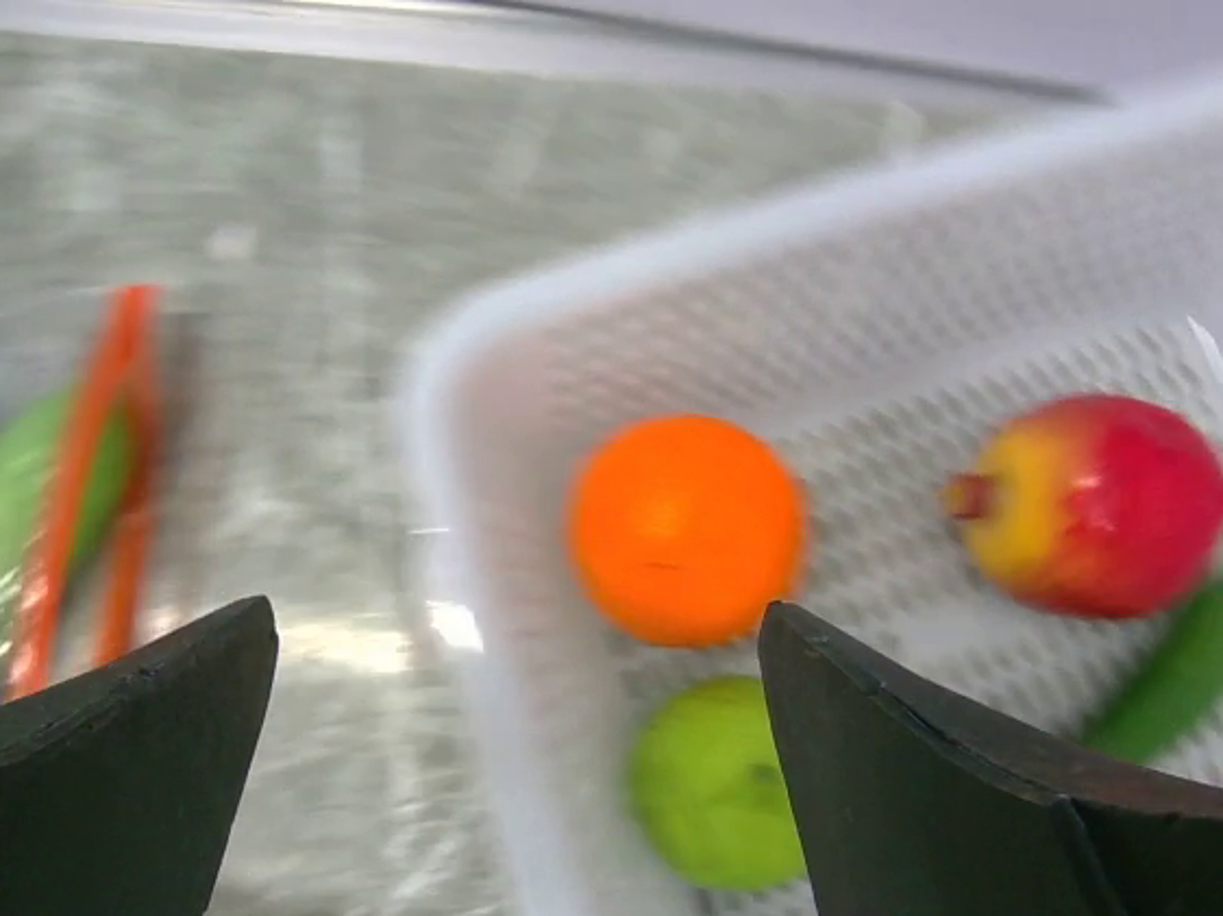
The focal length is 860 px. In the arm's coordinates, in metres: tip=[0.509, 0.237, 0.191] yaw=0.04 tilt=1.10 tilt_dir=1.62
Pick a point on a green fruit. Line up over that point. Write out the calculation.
Green fruit: pixel (710, 777)
Spot straight below the gripper: (528, 654)
Offset right in the image ~ 0.051 m
Offset up in the image ~ -0.033 m
Image right, in the arm's axes = (cos(yaw), sin(yaw)) = (cos(0.04), sin(0.04)) = (0.999, 0.040)
Image up, in the arm's axes = (-sin(yaw), cos(yaw)) = (-0.040, 0.999)
Move = offset right * image right + offset up * image up = 0.051 * (0.999, 0.040) + (-0.033) * (-0.040, 0.999) = (0.052, -0.031) m
New position = tip + move = (0.509, 0.237) + (0.052, -0.031) = (0.561, 0.206) m
Length of the move = sqrt(0.052**2 + (-0.031)**2) = 0.061 m
Lined up already (within 0.02 m)? 0.061 >= 0.02, so no
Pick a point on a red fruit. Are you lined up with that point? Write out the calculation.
Red fruit: pixel (1095, 503)
Spot straight below the gripper: (528, 654)
Offset right in the image ~ 0.168 m
Offset up in the image ~ 0.045 m
Image right, in the arm's axes = (cos(yaw), sin(yaw)) = (cos(0.04), sin(0.04)) = (0.999, 0.040)
Image up, in the arm's axes = (-sin(yaw), cos(yaw)) = (-0.040, 0.999)
Move = offset right * image right + offset up * image up = 0.168 * (0.999, 0.040) + 0.045 * (-0.040, 0.999) = (0.166, 0.052) m
New position = tip + move = (0.509, 0.237) + (0.166, 0.052) = (0.675, 0.289) m
Length of the move = sqrt(0.166**2 + 0.052**2) = 0.174 m
Lined up (within 0.02 m)? 0.174 >= 0.02, so no
